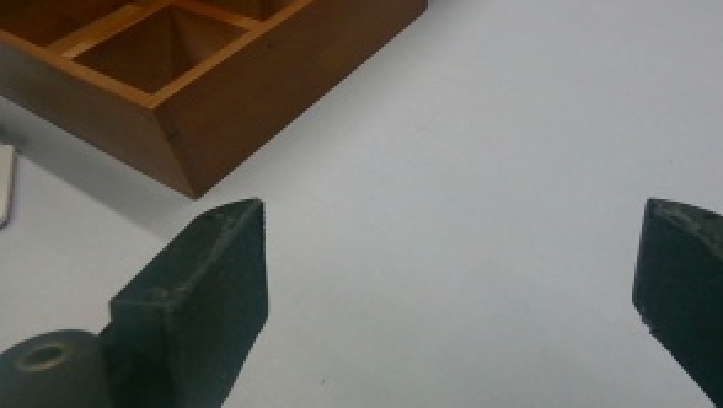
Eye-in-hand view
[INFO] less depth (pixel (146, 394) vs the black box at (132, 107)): No black box visible.
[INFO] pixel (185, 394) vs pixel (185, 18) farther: Pixel (185, 18).
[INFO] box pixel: (252, 89)
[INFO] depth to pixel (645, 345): 0.167 m.
